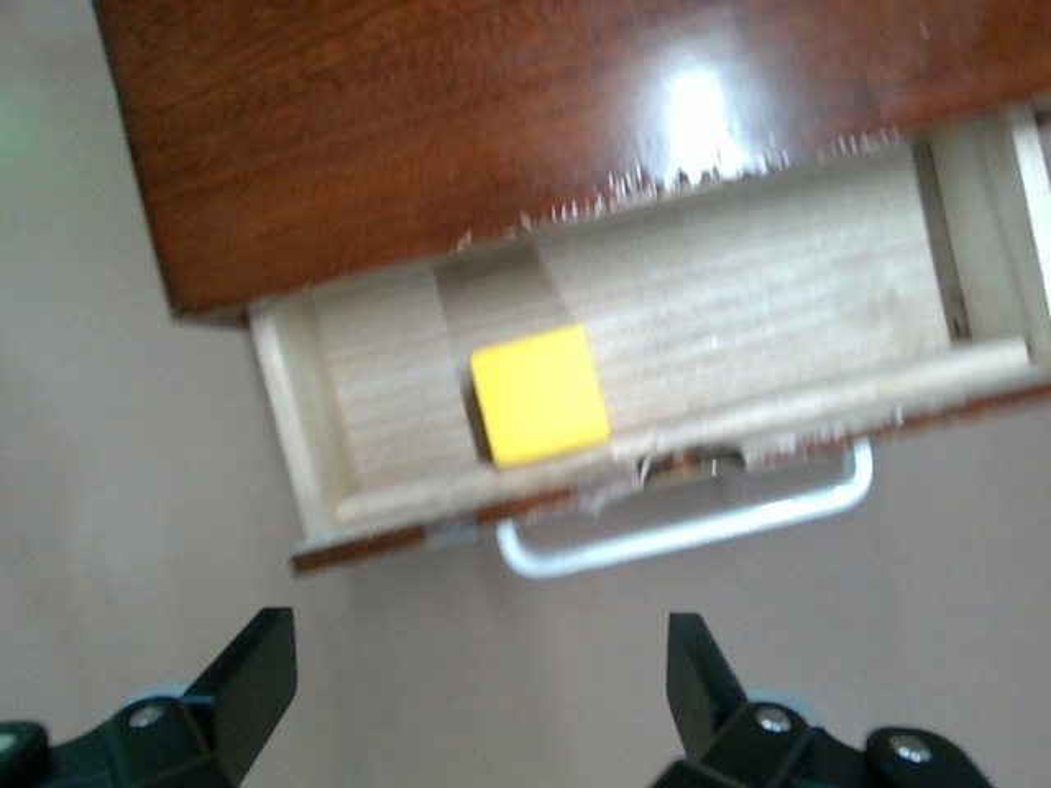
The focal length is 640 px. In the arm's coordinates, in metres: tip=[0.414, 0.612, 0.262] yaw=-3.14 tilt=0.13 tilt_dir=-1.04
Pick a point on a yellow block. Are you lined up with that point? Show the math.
Yellow block: pixel (537, 393)
Going straight down, the gripper lands at: (537, 483)
Error right in the image: about 0.009 m
Error up in the image: about 0.061 m
Image right, in the arm's axes = (cos(yaw), sin(yaw)) = (cos(-3.14), sin(-3.14)) = (-1.000, -0.002)
Image up, in the arm's axes = (-sin(yaw), cos(yaw)) = (0.002, -1.000)
Move = error right * image right + error up * image up = 0.009 * (-1.000, -0.002) + 0.061 * (0.002, -1.000) = (-0.009, -0.061) m
New position = tip + move = (0.414, 0.612) + (-0.009, -0.061) = (0.405, 0.551) m
Length of the move = sqrt((-0.009)^2 + (-0.061)^2) = 0.062 m
Lined up (within 0.02 m)? 0.062 >= 0.02, so no
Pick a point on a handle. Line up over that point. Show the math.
Handle: pixel (830, 499)
Going straight down, the gripper lands at: (537, 483)
Error right in the image: about 0.134 m
Error up in the image: about 0.014 m, after correcting for the viewing angle (in raw pixels, the point is below the landing spot)
Image right, in the arm's axes = (cos(yaw), sin(yaw)) = (cos(-3.14), sin(-3.14)) = (-1.000, -0.002)
Image up, in the arm's axes = (-sin(yaw), cos(yaw)) = (0.002, -1.000)
Move = error right * image right + error up * image up = 0.134 * (-1.000, -0.002) + 0.014 * (0.002, -1.000) = (-0.134, -0.014) m
New position = tip + move = (0.414, 0.612) + (-0.134, -0.014) = (0.280, 0.598) m
Length of the move = sqrt((-0.134)^2 + (-0.014)^2) = 0.135 m
Lined up to begin with (within 0.02 m)? 0.135 >= 0.02, so no
